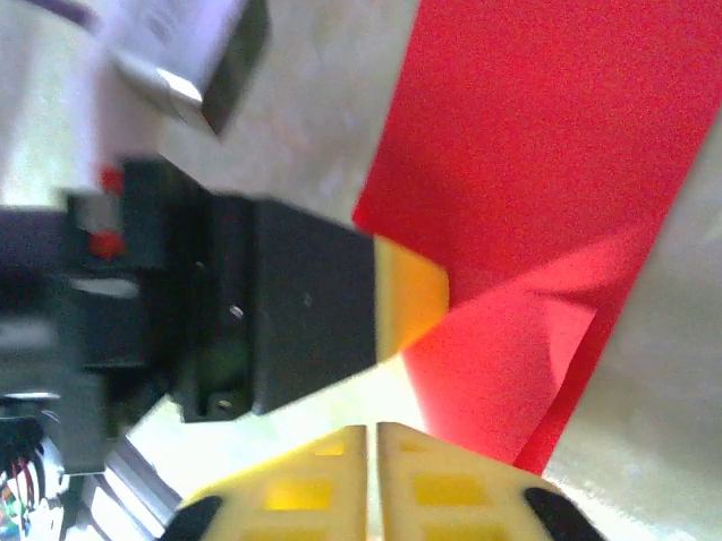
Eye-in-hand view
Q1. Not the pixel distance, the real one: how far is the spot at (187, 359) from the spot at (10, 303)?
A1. Approximately 43 mm

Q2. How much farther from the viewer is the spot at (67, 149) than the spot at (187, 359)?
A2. Approximately 197 mm

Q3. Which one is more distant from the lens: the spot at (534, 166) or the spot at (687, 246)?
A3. The spot at (534, 166)

